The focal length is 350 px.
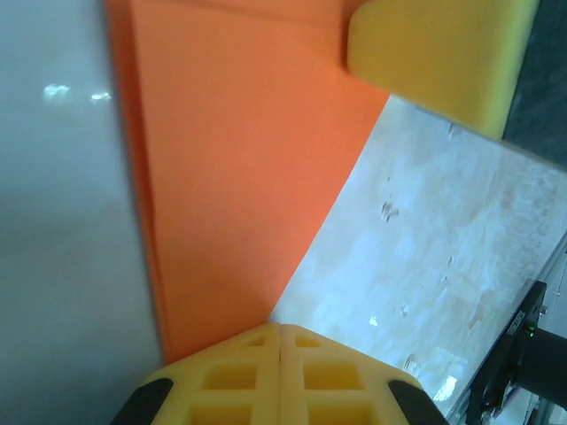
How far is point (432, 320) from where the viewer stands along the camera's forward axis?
181 millimetres

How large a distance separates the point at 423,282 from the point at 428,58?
4.69 inches

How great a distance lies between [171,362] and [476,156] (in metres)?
0.163

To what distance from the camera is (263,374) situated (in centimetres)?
6.6

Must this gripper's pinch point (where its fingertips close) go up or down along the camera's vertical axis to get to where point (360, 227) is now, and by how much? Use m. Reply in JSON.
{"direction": "up", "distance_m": 0.031}

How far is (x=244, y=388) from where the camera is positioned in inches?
2.84

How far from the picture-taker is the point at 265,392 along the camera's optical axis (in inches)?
2.36

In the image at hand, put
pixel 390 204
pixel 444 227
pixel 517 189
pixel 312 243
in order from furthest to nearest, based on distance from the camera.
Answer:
pixel 517 189 → pixel 444 227 → pixel 390 204 → pixel 312 243

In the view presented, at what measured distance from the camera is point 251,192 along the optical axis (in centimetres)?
7.7

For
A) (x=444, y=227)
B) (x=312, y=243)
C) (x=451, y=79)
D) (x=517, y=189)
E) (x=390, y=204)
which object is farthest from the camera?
(x=517, y=189)

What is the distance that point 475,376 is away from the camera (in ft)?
0.965

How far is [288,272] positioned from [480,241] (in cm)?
16.4

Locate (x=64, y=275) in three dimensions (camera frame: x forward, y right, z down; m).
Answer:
(0.054, -0.034, 0.009)

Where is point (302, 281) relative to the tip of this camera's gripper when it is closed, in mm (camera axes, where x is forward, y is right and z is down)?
(3, 6, -16)

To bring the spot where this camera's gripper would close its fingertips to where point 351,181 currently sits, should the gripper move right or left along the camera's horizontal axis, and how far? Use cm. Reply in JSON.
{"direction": "right", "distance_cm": 2.1}

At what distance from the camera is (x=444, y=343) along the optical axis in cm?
20.4

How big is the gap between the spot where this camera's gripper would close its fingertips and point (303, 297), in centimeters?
1.4

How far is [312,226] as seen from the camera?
94mm

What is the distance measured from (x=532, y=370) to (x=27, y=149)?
1.337 feet

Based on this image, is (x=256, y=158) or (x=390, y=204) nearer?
(x=256, y=158)

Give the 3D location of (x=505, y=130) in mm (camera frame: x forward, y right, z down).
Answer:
(61, 40, -15)

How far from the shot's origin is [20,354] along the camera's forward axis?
0.173ft

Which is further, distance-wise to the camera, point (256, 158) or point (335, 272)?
point (335, 272)

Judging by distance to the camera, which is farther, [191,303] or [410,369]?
[410,369]

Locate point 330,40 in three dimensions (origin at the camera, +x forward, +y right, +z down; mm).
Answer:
(80, 12, -41)

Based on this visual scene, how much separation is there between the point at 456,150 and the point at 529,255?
0.253 metres

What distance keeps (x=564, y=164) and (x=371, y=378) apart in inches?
2.04
